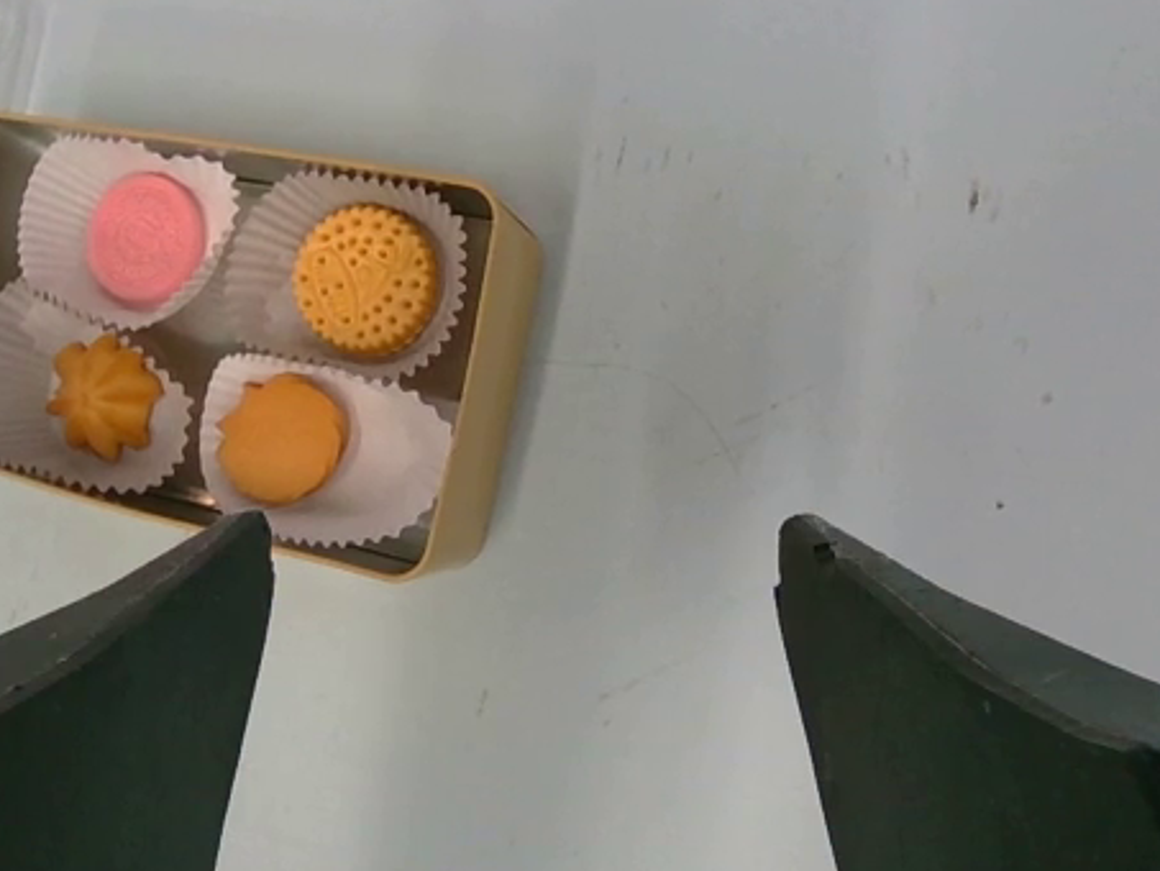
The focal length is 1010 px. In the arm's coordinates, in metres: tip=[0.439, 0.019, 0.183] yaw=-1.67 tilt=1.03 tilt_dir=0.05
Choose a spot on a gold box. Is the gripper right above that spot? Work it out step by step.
Gold box: pixel (469, 382)
Going straight down, the gripper lands at: (656, 541)
Gap right in the image ≈ -0.045 m
Gap up in the image ≈ 0.043 m
Image right, in the arm's axes = (cos(yaw), sin(yaw)) = (cos(-1.67), sin(-1.67)) = (-0.099, -0.995)
Image up, in the arm's axes = (-sin(yaw), cos(yaw)) = (0.995, -0.099)
Move = gap right × image right + gap up × image up = -0.045 × (-0.099, -0.995) + 0.043 × (0.995, -0.099) = (0.047, 0.041) m
Goal = tip + move = (0.439, 0.019) + (0.047, 0.041) = (0.486, 0.060) m
Length of the move = √(0.047² + 0.041²) = 0.062 m
Lined up (within 0.02 m)? 0.062 ≥ 0.02, so no
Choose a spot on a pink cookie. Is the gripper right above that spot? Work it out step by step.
Pink cookie: pixel (144, 236)
Going straight down, the gripper lands at: (656, 541)
Gap right in the image ≈ -0.172 m
Gap up in the image ≈ 0.104 m
Image right, in the arm's axes = (cos(yaw), sin(yaw)) = (cos(-1.67), sin(-1.67)) = (-0.099, -0.995)
Image up, in the arm's axes = (-sin(yaw), cos(yaw)) = (0.995, -0.099)
Move = gap right × image right + gap up × image up = -0.172 × (-0.099, -0.995) + 0.104 × (0.995, -0.099) = (0.121, 0.161) m
Goal = tip + move = (0.439, 0.019) + (0.121, 0.161) = (0.560, 0.180) m
Length of the move = √(0.121² + 0.161²) = 0.201 m
Lined up (within 0.02 m)? 0.201 ≥ 0.02, so no
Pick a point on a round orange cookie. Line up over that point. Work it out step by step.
Round orange cookie: pixel (367, 267)
Going straight down, the gripper lands at: (656, 541)
Gap right in the image ≈ -0.087 m
Gap up in the image ≈ 0.086 m
Image right, in the arm's axes = (cos(yaw), sin(yaw)) = (cos(-1.67), sin(-1.67)) = (-0.099, -0.995)
Image up, in the arm's axes = (-sin(yaw), cos(yaw)) = (0.995, -0.099)
Move = gap right × image right + gap up × image up = -0.087 × (-0.099, -0.995) + 0.086 × (0.995, -0.099) = (0.094, 0.078) m
Goal = tip + move = (0.439, 0.019) + (0.094, 0.078) = (0.533, 0.097) m
Length of the move = √(0.094² + 0.078²) = 0.122 m
Lined up already (within 0.02 m)? 0.122 ≥ 0.02, so no
